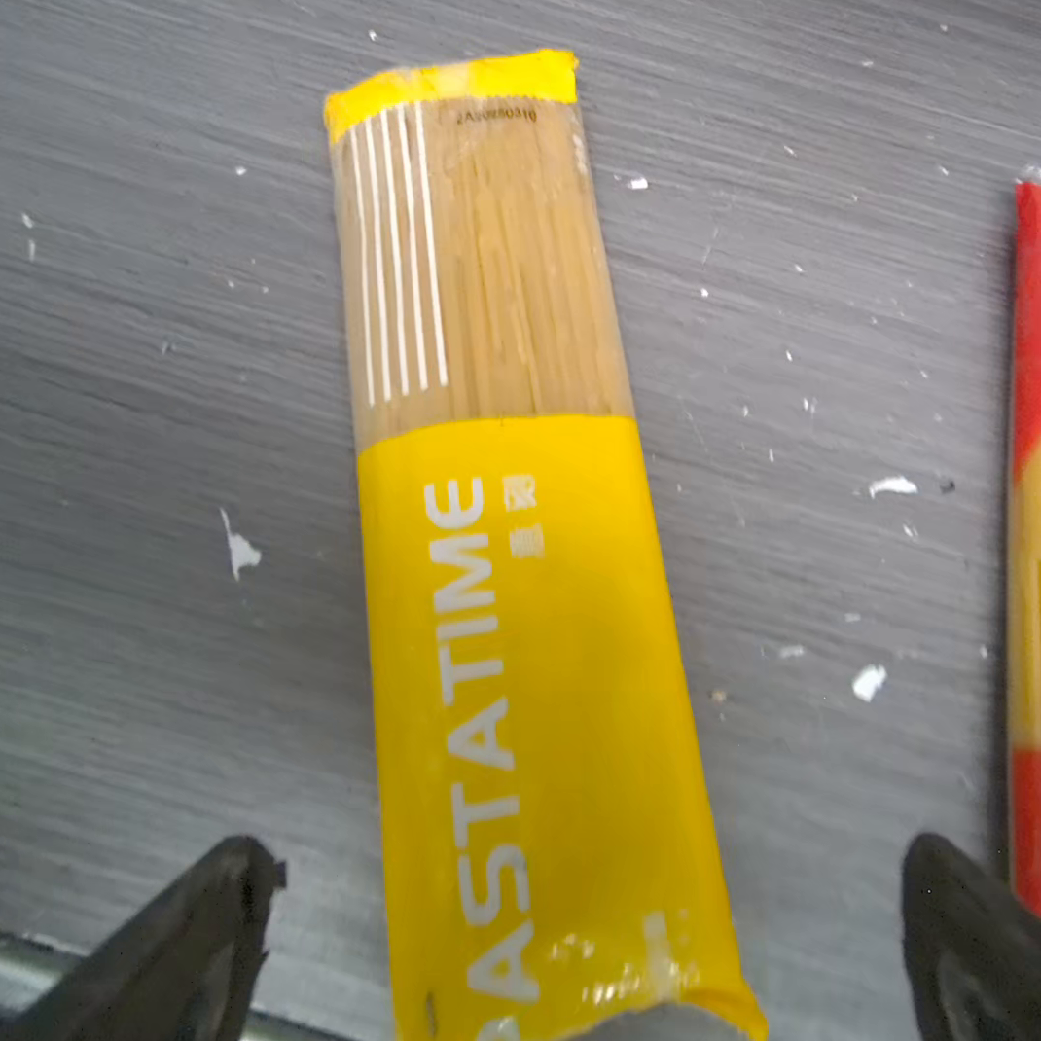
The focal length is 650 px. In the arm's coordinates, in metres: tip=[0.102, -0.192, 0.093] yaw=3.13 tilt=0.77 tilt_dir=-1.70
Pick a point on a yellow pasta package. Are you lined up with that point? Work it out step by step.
Yellow pasta package: pixel (560, 918)
Spot straight below the gripper: (540, 822)
Gap right in the image: about 0.004 m
Gap up in the image: about -0.018 m
Image right, in the arm's axes = (cos(yaw), sin(yaw)) = (cos(3.13), sin(3.13)) = (-1.000, 0.012)
Image up, in the arm's axes = (-sin(yaw), cos(yaw)) = (-0.012, -1.000)
Move = gap right * image right + gap up * image up = 0.004 * (-1.000, 0.012) + (-0.018) * (-0.012, -1.000) = (-0.004, 0.018) m
Target = tip + move = (0.102, -0.192) + (-0.004, 0.018) = (0.098, -0.174) m
Length of the move = sqrt((-0.004)^2 + 0.018^2) = 0.018 m
Lined up (within 0.02 m)? 0.018 < 0.02, so yes
